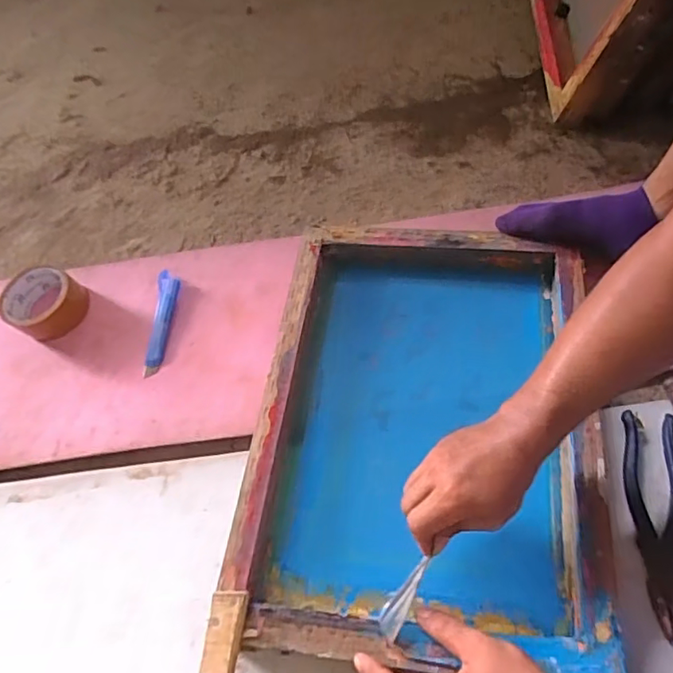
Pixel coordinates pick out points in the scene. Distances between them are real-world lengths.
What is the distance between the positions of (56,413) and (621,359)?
0.625m

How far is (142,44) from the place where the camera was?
1027 millimetres

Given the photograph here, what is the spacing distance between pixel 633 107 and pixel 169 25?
35.21 inches

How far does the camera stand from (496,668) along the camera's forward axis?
1.428 ft

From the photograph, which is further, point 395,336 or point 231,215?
point 231,215

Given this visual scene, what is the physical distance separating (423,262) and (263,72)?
0.524 m

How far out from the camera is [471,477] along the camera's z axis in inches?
17.53

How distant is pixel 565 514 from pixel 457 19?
844 millimetres

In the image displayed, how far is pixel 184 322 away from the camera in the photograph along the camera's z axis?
0.717 metres

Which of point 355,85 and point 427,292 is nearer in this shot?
point 427,292

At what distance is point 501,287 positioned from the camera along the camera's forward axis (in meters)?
0.638

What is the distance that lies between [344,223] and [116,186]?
37.7 cm

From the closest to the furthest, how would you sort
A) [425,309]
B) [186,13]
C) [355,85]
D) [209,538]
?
1. [209,538]
2. [425,309]
3. [355,85]
4. [186,13]

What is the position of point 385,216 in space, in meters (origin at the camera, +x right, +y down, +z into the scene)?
(0.074, -0.177, 0.739)

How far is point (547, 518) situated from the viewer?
54.0cm

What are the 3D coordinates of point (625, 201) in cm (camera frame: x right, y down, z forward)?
(33.9, -15.8, 56.4)

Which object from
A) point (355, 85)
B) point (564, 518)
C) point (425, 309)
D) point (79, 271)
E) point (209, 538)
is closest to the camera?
point (564, 518)

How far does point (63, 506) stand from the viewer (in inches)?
25.02

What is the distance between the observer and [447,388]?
0.617m

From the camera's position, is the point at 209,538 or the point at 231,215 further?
the point at 231,215

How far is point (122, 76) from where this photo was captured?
0.973m

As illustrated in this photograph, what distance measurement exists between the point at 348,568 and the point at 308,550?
0.147ft

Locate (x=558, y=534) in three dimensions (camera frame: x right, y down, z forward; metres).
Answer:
(0.223, 0.191, 0.532)
